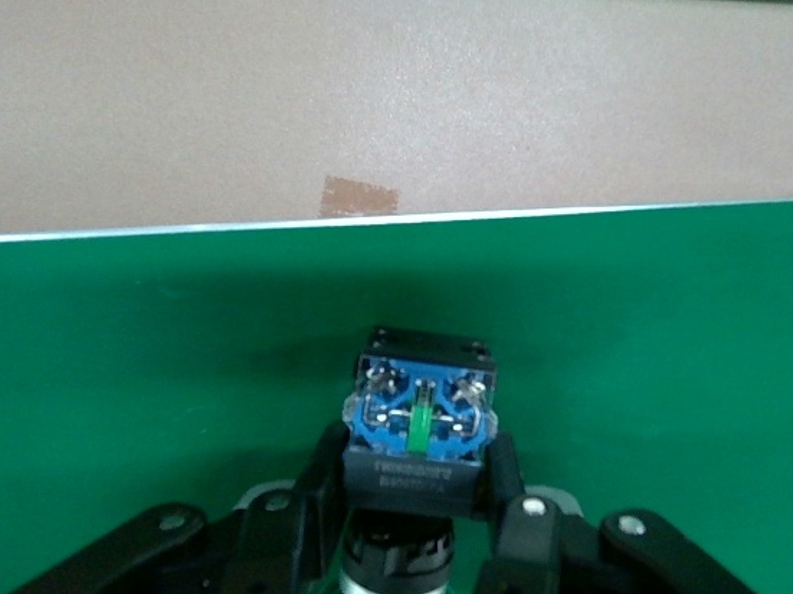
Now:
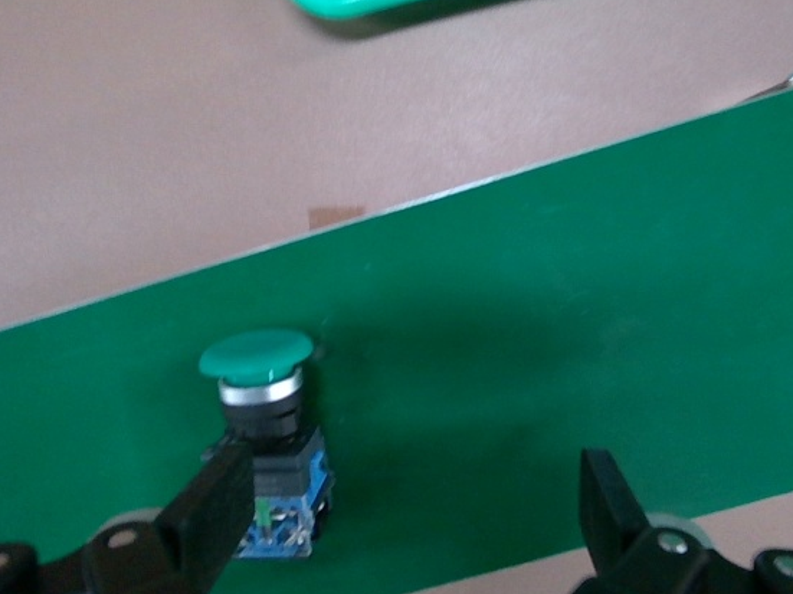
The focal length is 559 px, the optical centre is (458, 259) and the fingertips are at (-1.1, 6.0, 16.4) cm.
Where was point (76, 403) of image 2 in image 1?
out of view
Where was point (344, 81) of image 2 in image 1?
[413, 28]
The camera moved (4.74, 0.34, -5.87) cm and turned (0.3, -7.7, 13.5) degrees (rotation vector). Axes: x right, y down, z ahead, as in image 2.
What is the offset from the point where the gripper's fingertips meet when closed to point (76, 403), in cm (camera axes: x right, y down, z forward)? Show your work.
Same point in image 1: out of view, so can't triangulate
Estimated depth ≈ 21.9 cm
Right of the camera ≈ -15.2 cm
Down from the camera ≈ 5.7 cm
From the fingertips = (right, down, depth) - fingertips = (-15.2, 5.7, 21.9) - (-1.1, 6.0, 16.4) = (-14.1, -0.3, 5.5) cm
Would closing now pinch that exact spot? no
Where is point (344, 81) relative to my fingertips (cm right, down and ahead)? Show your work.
Same point in image 1: (413, 28)
Lens distortion: small
Corrected for the turn = (413, 28) rotated by (-0.3, 7.7, -13.5) degrees = (436, 41)
Shift in x = 436 - 344 = 92 px
Pixels from centre = 436 - 458 = -22 px
Depth = (focal length · move right - pixels from centre · move ahead) / shift = (559 · 4.74 - (-22) · (-5.87)) / 92 = (2649.66 - 129.14) / 92 = 2520.52 / 92 = 27.4 cm
Right of the camera = (x - centre x) · depth / focal length = (344 - 458) · 27.4 / 559 = -5.6 cm
Down from the camera = (y - centre y) · depth / focal length = (81 - 259) · 27.4 / 559 = -8.7 cm
From the fingertips = (right, down, depth) - fingertips = (-5.6, -8.7, 27.4) - (-1.1, 6.0, 16.4) = (-4.5, -14.7, 11.0) cm
Would closing now pinch that exact spot? no
